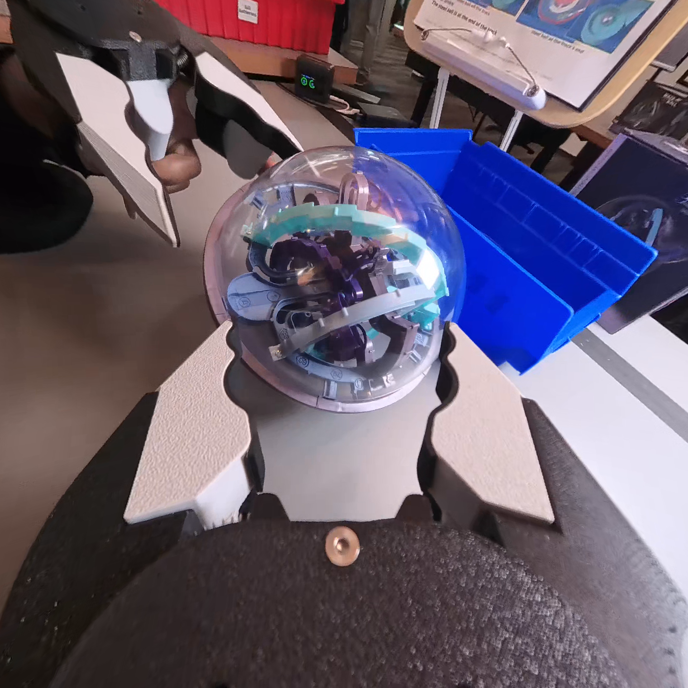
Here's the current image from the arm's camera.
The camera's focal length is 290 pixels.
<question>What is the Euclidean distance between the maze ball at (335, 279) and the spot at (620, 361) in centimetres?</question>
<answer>40.5</answer>
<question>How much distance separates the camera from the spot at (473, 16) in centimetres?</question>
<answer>38.5</answer>
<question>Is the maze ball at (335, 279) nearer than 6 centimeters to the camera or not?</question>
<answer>no</answer>
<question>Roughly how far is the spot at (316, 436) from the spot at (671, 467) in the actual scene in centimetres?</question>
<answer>33.9</answer>
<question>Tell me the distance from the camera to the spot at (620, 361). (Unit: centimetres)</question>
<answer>35.1</answer>
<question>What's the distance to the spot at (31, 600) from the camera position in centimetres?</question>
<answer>4.6</answer>
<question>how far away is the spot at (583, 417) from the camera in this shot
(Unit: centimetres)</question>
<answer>28.4</answer>
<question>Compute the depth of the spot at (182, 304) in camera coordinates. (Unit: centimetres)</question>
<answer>25.5</answer>
